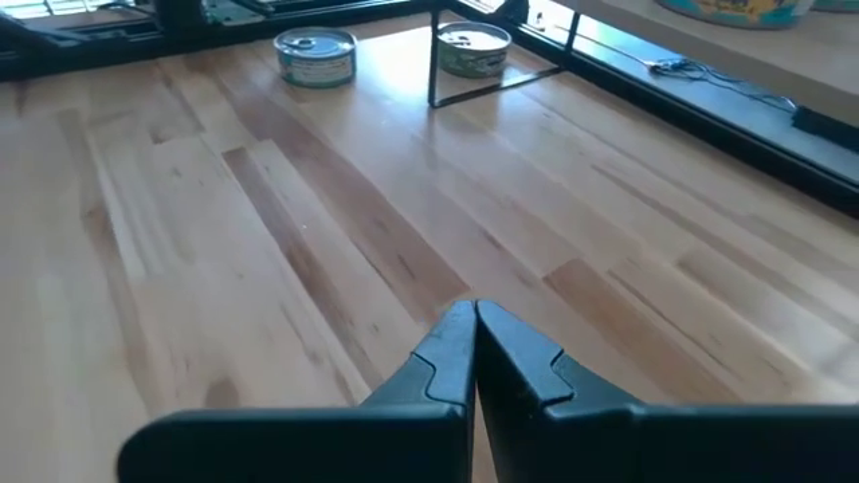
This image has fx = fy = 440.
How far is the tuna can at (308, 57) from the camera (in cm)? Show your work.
Actual size ≈ 7.8 cm
Edge pixels: (278, 57), (355, 57)
Size in the image = 355 - 278 = 77 px
Distance = focal length × actual size / size in the image = 440 × 7.8 / 77 = 44.6 cm
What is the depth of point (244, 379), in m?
0.227
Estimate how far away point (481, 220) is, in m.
0.329
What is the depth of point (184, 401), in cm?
21.7
